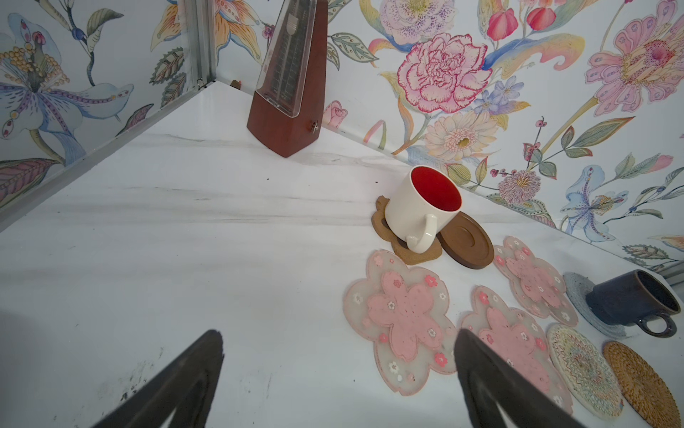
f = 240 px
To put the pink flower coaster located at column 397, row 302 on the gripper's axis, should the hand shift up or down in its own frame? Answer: Shift down.
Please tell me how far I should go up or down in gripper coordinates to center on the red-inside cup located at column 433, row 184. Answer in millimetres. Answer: The TCP, moving up or down in the gripper's own frame to center on the red-inside cup located at column 433, row 184, needs to go 43 mm down.
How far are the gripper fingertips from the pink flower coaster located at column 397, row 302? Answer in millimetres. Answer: Estimated at 230 mm.
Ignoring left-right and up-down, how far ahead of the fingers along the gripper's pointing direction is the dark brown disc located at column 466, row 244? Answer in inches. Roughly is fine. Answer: Approx. 11 in.
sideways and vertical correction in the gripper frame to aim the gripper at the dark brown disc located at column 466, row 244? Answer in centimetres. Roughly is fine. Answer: The gripper should go 22 cm right and 15 cm down.
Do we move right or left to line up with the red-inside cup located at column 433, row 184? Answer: Right, I think.
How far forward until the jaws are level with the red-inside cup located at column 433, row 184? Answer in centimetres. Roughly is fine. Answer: I'd say 27 cm.
